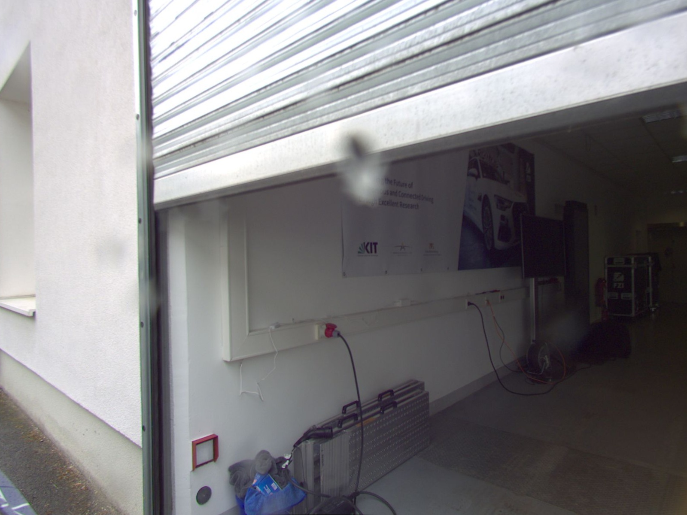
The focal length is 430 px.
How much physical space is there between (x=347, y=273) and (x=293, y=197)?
1.71 m

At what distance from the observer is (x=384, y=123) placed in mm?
1108

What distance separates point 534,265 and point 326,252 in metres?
4.00

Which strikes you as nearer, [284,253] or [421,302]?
[284,253]

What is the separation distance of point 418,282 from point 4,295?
4607 mm

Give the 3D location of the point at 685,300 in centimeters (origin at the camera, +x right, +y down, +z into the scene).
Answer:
(953, 117, 1239)

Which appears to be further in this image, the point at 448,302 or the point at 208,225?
the point at 448,302

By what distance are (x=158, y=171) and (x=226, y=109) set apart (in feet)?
1.99

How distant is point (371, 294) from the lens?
10.4 ft

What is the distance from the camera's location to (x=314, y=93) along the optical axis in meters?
1.31

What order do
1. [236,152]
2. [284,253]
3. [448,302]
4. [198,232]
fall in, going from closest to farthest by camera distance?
1. [236,152]
2. [198,232]
3. [284,253]
4. [448,302]

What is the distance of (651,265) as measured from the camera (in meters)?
10.1

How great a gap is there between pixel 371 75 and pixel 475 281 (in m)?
3.61

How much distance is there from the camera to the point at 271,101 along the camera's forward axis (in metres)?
1.37

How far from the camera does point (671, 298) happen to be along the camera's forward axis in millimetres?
12612

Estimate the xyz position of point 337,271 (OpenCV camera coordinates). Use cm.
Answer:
(-4, 9, 289)

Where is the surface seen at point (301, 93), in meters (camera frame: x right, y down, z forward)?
(-0.13, -0.50, 1.34)

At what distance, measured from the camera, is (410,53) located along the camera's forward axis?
3.46ft

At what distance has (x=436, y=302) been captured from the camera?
374cm

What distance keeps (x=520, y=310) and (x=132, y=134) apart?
4.74m

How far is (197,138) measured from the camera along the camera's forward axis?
1.56 m

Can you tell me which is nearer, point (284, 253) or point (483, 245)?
point (284, 253)

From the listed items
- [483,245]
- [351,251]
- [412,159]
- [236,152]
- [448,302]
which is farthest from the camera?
[483,245]
